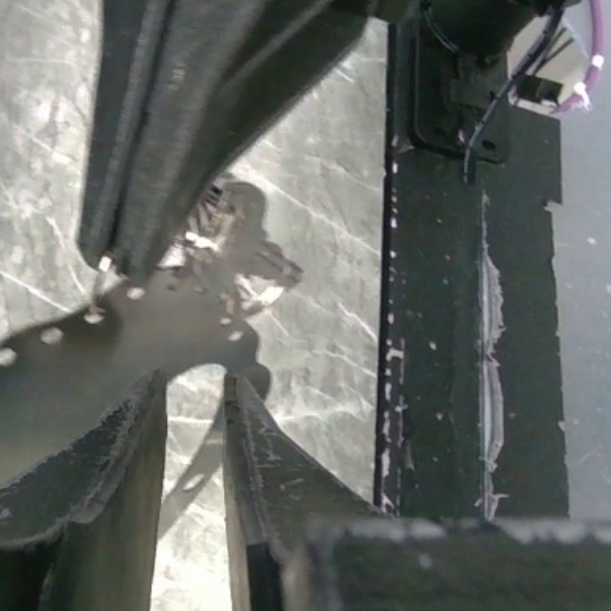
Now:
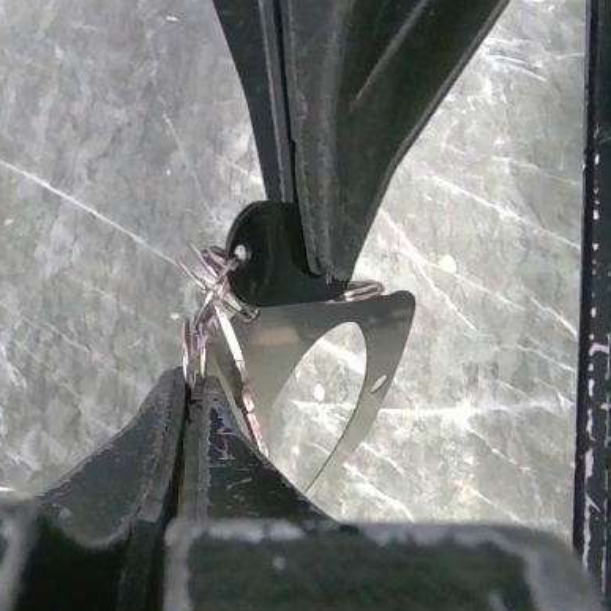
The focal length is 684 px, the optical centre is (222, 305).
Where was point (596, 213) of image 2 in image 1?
[393, 222]
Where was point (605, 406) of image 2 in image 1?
[399, 408]
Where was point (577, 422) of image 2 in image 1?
[376, 424]
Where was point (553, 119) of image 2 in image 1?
[358, 122]
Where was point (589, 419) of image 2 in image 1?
[386, 421]
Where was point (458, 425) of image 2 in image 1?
hidden
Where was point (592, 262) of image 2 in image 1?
[390, 270]
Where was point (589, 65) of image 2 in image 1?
[389, 71]
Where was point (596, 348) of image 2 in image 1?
[392, 353]
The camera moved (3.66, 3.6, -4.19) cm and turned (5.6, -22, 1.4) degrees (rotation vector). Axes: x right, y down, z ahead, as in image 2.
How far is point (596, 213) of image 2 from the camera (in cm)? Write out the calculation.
In image 1: (393, 222)
Lens distortion: small
With the camera's turn undone = (393, 222) rotated by (-5.6, 22, -1.4) degrees = (715, 272)
Shift in x = 715 − 596 = 119 px
Pixels from centre = 715 − 222 = 493 px
Depth = (focal length × move right − pixels from centre × move ahead) / shift = (684 × 3.66 − 493 × (-4.19)) / 119 = (2503.44 − (-2065.67)) / 119 = 4569.11 / 119 = 38.4 cm
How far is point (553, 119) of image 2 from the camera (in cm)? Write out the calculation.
In image 1: (358, 122)
Lens distortion: small
With the camera's turn undone = (358, 122) rotated by (-5.6, 22, -1.4) degrees = (658, 161)
Shift in x = 658 − 553 = 105 px
Pixels from centre = 658 − 222 = 436 px
Depth = (focal length × move right − pixels from centre × move ahead) / shift = (684 × 3.66 − 436 × (-4.19)) / 105 = (2503.44 − (-1826.84)) / 105 = 4330.28 / 105 = 41.2 cm
